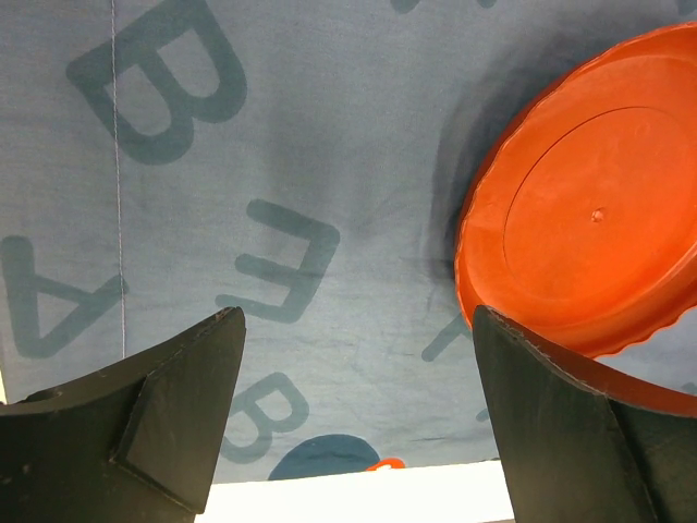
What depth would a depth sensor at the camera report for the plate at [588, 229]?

Looks like 22.2 cm.

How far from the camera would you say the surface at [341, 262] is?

Depth: 20.2 cm.

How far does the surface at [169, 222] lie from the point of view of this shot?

Close to 17.7 cm.

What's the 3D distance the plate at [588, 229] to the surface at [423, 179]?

9.8 cm or so.

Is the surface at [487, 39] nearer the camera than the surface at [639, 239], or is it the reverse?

Pretty sure it's the surface at [487, 39].

